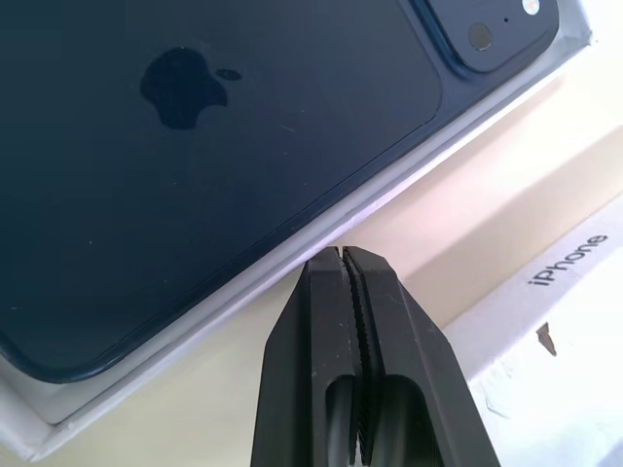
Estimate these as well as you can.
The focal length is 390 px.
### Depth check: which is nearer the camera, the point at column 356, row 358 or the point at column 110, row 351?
point at column 356, row 358

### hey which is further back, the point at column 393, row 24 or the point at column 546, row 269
point at column 546, row 269

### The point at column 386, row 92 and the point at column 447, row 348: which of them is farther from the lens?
point at column 386, row 92

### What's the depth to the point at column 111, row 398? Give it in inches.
3.4

